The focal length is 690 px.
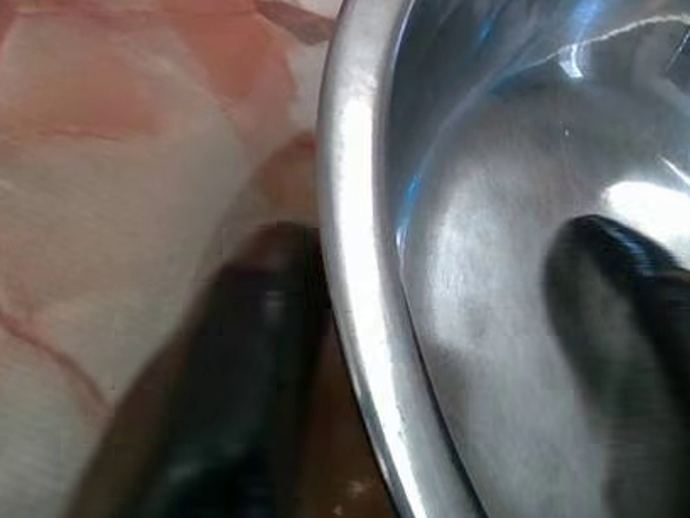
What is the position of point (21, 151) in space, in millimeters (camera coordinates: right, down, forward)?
(-50, -17, 108)

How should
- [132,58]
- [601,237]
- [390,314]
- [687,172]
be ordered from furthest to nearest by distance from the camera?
[687,172]
[132,58]
[601,237]
[390,314]

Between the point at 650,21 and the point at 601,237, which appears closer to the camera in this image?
the point at 601,237

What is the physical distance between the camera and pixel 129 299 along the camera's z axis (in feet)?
0.341

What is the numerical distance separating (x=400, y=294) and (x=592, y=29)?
98 mm

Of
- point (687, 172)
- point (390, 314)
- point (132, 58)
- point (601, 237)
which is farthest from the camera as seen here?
point (687, 172)

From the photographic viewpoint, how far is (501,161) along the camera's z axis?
0.429 feet

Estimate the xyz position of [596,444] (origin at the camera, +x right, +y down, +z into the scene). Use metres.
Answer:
(0.040, 0.029, 0.108)

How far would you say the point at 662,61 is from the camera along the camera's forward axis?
0.478 feet

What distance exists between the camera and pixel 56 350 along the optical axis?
97 millimetres

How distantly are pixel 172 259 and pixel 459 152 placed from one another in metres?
0.055

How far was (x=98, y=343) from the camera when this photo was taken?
9.9 cm

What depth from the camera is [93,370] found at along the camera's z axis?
97mm

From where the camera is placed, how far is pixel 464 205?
0.403 feet

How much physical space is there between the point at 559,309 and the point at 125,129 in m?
0.078

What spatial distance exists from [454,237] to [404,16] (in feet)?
0.150

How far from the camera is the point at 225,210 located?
0.117m

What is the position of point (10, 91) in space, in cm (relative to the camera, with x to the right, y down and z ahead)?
(-5.4, -2.7, 11.2)

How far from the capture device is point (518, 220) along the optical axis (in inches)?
5.03

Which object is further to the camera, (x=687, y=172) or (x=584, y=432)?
(x=687, y=172)

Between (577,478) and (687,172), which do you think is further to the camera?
(687,172)

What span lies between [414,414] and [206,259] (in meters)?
0.058
